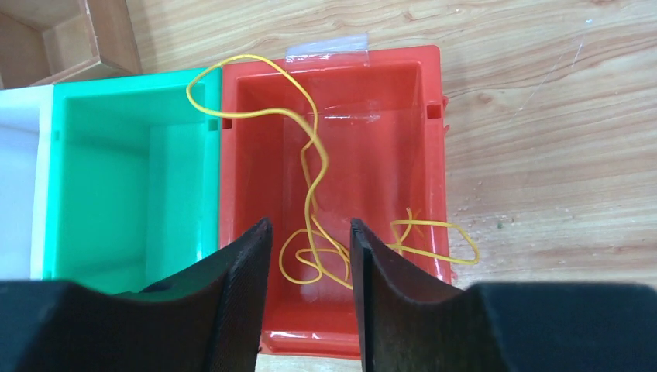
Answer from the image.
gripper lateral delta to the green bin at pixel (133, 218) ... Left 15 cm.
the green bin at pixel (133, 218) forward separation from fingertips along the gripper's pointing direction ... 7 cm.
